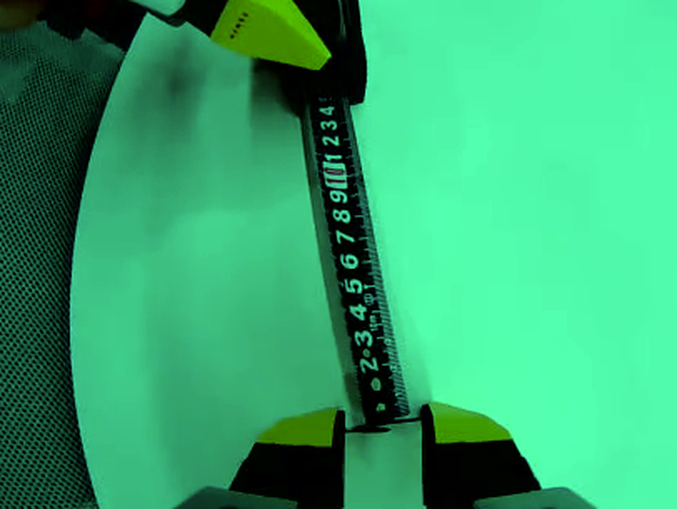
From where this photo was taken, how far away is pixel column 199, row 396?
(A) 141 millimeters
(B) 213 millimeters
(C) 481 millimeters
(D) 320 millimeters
(A) 141 millimeters
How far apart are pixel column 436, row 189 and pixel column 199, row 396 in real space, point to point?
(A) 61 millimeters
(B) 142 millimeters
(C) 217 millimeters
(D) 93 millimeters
(B) 142 millimeters
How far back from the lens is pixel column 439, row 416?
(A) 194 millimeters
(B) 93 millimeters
(B) 93 millimeters
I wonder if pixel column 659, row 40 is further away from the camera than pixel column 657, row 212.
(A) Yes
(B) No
(A) Yes
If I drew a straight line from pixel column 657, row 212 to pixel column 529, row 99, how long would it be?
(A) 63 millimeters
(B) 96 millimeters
(B) 96 millimeters
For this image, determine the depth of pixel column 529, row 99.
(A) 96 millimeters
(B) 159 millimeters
(B) 159 millimeters
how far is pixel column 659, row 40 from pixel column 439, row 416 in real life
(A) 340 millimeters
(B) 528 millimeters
(A) 340 millimeters
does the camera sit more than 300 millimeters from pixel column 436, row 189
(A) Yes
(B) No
(B) No
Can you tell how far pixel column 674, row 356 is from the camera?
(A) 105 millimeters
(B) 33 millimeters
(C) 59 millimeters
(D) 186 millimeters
(A) 105 millimeters
